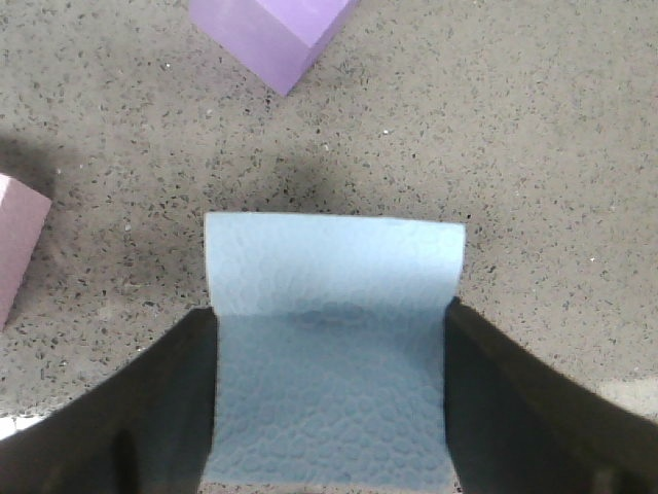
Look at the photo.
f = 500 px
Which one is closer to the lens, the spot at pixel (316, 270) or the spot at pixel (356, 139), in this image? The spot at pixel (316, 270)
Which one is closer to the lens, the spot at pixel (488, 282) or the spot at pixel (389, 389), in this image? The spot at pixel (389, 389)
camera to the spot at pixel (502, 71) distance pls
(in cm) ~29.8 centimeters
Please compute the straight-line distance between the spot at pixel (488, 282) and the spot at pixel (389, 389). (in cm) ~18.3 centimeters
